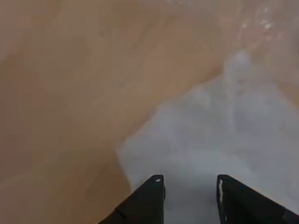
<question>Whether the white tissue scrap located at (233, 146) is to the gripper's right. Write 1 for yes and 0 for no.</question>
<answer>1</answer>
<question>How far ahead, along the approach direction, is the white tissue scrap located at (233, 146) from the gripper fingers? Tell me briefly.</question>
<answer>The white tissue scrap located at (233, 146): 1.7 cm.</answer>
